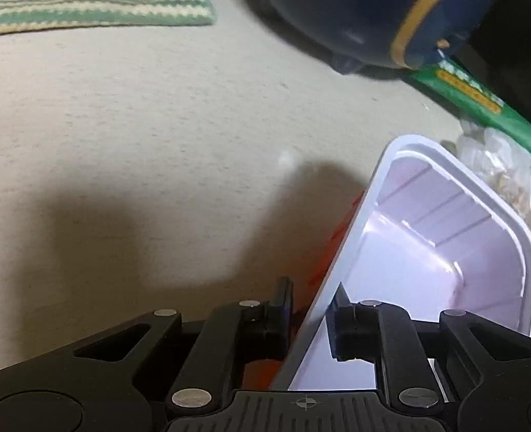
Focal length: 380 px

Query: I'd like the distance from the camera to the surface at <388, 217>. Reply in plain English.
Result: About 210 mm.
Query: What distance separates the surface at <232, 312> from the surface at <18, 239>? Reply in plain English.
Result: I'd say 127 mm.
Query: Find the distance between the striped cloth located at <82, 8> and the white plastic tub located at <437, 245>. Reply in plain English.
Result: Roughly 297 mm in a straight line.
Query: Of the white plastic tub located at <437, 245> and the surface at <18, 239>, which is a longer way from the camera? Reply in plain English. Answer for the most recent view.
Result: The white plastic tub located at <437, 245> sits farther back.
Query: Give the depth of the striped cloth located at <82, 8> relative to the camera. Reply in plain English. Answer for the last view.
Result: Somewhere near 233 mm.
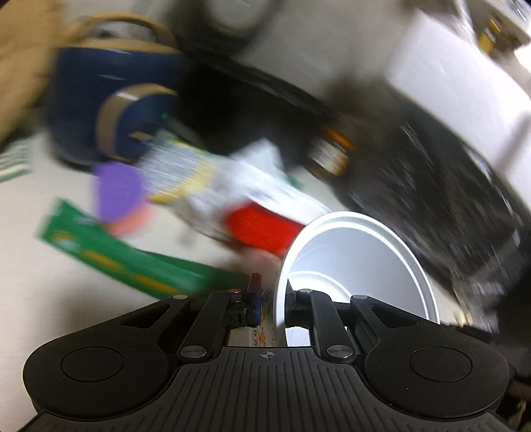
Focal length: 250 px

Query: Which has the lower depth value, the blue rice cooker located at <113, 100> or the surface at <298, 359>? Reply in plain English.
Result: The surface at <298, 359> is nearer the lens.
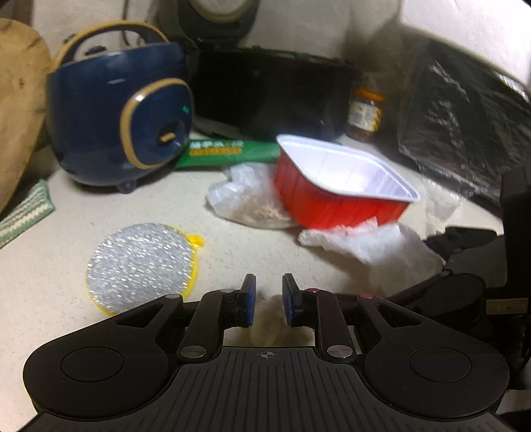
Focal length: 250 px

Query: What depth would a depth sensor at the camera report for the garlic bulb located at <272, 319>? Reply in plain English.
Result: The camera is 185 mm from the garlic bulb located at <272, 319>.
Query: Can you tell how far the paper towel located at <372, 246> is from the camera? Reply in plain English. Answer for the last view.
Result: 204 mm, roughly.
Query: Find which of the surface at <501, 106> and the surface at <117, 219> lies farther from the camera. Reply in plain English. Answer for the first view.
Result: The surface at <501, 106>, by depth.
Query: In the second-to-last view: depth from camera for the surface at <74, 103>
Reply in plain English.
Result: Close to 193 mm.
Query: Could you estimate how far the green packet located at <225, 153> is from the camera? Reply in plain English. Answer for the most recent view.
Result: Estimated at 322 mm.
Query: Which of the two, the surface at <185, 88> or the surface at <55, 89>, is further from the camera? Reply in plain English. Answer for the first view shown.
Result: The surface at <185, 88> is the more distant one.
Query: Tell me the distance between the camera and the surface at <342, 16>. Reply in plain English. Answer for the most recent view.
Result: About 413 mm from the camera.
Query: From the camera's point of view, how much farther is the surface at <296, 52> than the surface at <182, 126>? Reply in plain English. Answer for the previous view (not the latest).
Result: That's about 129 mm.
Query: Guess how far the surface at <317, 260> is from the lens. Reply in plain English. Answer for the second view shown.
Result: About 182 mm from the camera.
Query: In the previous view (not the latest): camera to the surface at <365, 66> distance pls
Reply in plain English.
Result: Estimated at 482 mm.
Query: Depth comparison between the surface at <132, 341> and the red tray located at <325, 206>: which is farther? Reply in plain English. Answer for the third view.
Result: Looks like the red tray located at <325, 206>.
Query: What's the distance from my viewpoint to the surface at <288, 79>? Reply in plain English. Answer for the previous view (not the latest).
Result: The depth is 576 mm.
